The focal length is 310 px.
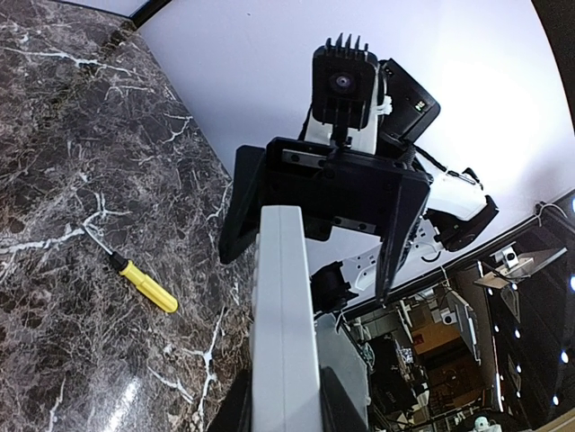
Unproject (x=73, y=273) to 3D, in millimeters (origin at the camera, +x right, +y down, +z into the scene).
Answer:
(-197, 53, 245)

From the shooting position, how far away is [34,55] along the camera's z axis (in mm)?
273

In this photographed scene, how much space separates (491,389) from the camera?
3776 millimetres

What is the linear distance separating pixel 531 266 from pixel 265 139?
0.818 m

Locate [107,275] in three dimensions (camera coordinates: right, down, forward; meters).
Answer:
(-0.179, 0.061, 0.282)

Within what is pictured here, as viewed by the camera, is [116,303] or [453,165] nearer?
[116,303]

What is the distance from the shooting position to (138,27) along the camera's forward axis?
628 millimetres

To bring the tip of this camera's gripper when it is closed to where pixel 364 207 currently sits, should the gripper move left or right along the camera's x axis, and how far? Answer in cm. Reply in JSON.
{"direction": "right", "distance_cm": 5.7}

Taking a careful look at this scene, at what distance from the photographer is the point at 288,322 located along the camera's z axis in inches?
3.73

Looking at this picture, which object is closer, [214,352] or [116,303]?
[116,303]

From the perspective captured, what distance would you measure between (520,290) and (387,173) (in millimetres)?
5421

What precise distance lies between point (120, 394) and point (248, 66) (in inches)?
26.79

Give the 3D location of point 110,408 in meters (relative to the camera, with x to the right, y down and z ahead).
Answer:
(-0.149, 0.168, 0.208)

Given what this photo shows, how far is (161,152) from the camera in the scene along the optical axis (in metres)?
0.479

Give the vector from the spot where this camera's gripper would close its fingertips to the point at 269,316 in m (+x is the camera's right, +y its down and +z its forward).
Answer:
(-0.006, -0.022, 0.004)

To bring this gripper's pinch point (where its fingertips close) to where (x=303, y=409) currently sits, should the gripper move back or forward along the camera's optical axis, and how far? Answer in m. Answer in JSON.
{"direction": "back", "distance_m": 0.022}

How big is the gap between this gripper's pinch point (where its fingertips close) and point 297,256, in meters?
0.048

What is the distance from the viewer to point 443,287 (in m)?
0.867

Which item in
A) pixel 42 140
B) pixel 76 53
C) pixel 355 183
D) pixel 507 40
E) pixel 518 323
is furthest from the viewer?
pixel 518 323

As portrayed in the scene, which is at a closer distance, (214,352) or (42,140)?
(42,140)

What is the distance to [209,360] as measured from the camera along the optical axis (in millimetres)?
359

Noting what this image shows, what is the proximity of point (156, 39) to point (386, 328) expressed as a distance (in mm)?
4087

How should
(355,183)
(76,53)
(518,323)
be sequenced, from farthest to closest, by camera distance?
1. (518,323)
2. (76,53)
3. (355,183)

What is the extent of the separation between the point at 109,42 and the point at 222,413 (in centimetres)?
61.4

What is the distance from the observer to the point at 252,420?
0.223 ft

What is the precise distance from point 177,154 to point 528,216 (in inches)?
36.95

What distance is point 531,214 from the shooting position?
69.9 centimetres
